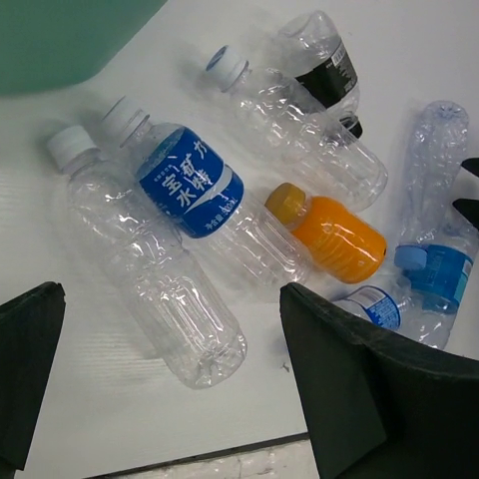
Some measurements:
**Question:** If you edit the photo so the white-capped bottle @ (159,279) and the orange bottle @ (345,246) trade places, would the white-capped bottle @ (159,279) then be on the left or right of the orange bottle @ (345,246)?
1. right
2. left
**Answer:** 1

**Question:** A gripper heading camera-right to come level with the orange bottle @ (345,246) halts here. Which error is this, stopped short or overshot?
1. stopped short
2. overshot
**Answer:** 1

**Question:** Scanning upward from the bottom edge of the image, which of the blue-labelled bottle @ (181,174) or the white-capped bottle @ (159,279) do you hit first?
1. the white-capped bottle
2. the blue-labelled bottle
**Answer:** 1

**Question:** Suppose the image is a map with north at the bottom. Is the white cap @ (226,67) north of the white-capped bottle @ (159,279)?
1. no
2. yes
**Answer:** 1

